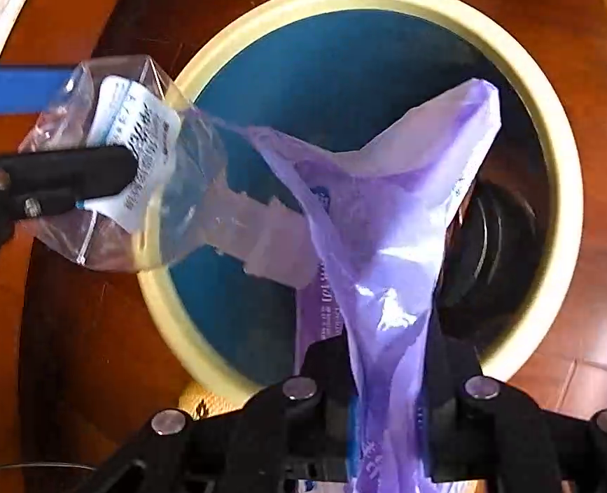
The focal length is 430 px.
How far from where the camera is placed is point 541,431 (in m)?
0.060

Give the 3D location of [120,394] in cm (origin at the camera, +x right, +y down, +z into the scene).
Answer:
(-28.8, 23.1, 59.5)

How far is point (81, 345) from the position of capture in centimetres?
62.1

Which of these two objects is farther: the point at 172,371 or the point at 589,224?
the point at 172,371

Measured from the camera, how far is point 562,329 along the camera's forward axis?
396mm

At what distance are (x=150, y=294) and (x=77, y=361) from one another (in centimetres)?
52.6

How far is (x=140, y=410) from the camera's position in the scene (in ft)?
1.914

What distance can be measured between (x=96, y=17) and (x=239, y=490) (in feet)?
1.576

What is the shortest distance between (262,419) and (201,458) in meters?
0.015

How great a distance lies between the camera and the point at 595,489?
0.052m

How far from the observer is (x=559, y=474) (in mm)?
51

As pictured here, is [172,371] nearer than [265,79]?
No

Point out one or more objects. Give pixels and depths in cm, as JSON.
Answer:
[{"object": "round bin", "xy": [566, 182], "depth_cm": 17.6}]

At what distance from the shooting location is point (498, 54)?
0.582 ft

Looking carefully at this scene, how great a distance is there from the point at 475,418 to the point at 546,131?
16.1cm

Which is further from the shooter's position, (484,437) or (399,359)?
(399,359)

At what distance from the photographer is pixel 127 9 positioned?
0.583m

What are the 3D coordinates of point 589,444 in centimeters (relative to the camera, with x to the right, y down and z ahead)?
(4.8, 3.9, 6.0)
